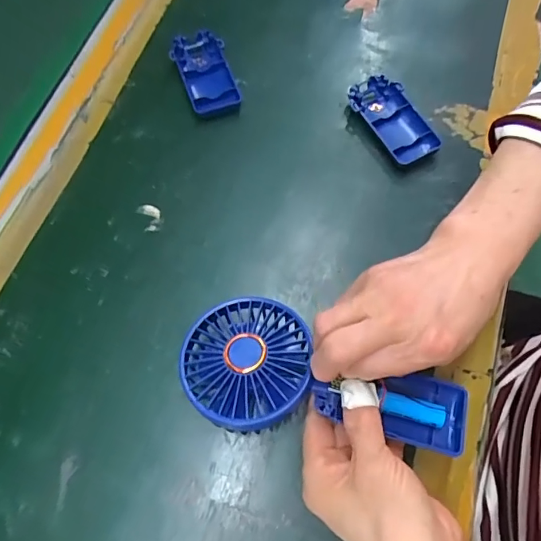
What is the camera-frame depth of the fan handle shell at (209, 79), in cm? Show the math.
Edges: (198, 31), (224, 112)
Real size across the line of sight ≈ 8.0 cm
Apparent size = √((224 - 198)² + (112 - 31)²) = 85 px
Focal length ≈ 460 px
Distance from the camera = focal length · real size / apparent size = 460 · 8.0 / 85 = 43.3 cm
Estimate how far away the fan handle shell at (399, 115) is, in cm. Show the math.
Edges: (363, 81), (419, 160)
Real size across the line of sight ≈ 8.6 cm
Apparent size = √((419 - 363)² + (160 - 81)²) = 97 px
Distance from the camera = focal length · real size / apparent size = 460 · 8.6 / 97 = 40.8 cm
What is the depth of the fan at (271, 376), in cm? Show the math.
Edges: (180, 359), (467, 390)
Real size across the line of sight ≈ 18.4 cm
Apparent size = √((467 - 180)² + (390 - 359)²) = 289 px
Distance from the camera = focal length · real size / apparent size = 460 · 18.4 / 289 = 29.3 cm
